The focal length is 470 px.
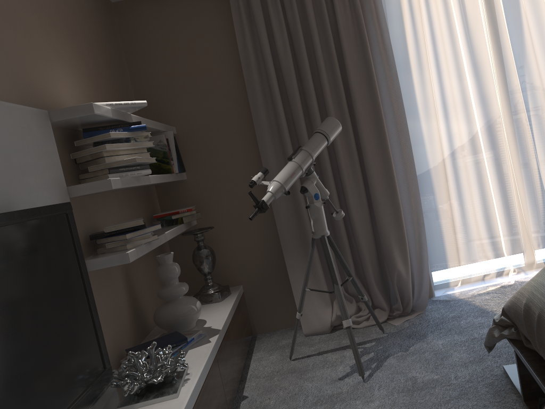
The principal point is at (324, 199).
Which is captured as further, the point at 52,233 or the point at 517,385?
the point at 517,385

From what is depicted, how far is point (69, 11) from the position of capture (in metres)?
2.49

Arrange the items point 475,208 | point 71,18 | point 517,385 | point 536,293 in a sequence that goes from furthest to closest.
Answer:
1. point 475,208
2. point 71,18
3. point 517,385
4. point 536,293

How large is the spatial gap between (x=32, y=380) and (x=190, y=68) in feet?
7.98

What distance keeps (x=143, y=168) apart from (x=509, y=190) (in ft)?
8.07

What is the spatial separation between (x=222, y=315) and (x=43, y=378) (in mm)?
1420

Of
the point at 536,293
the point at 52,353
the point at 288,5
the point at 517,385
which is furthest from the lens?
the point at 288,5

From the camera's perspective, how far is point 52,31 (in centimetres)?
225

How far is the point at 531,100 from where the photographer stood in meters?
3.39

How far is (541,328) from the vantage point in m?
1.66

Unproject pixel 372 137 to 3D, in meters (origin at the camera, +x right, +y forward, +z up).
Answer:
(0.34, 3.21, 0.43)

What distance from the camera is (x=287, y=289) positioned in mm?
3430

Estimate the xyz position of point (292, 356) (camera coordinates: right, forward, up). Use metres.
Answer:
(-0.20, 2.92, -0.98)

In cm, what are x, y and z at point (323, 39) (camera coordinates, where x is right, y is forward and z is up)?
(0, 323, 110)

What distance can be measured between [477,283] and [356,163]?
1283 mm

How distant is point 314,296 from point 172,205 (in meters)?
1.20

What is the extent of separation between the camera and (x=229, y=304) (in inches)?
116

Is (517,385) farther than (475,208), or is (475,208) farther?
(475,208)

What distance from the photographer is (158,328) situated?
274 cm

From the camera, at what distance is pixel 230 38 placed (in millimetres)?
3272

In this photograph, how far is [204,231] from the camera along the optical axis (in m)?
3.06

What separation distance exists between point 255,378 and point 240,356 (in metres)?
0.19

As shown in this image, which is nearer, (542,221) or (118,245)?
(118,245)
